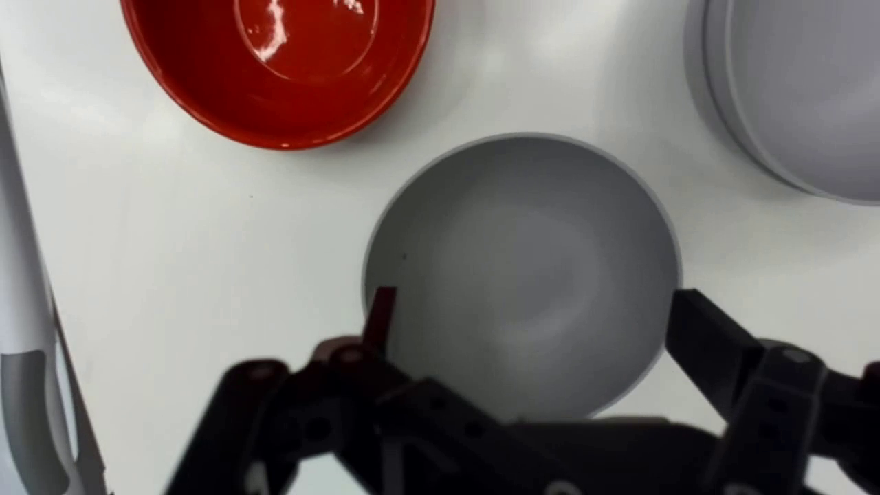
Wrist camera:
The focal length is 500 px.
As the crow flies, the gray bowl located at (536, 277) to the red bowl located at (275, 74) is 21 cm.
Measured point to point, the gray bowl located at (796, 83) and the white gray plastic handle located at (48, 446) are 55 cm apart.
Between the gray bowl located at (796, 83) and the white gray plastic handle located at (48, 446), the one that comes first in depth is the gray bowl.
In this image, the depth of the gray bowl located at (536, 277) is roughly 34 cm.
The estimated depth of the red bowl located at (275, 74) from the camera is 31 cm.
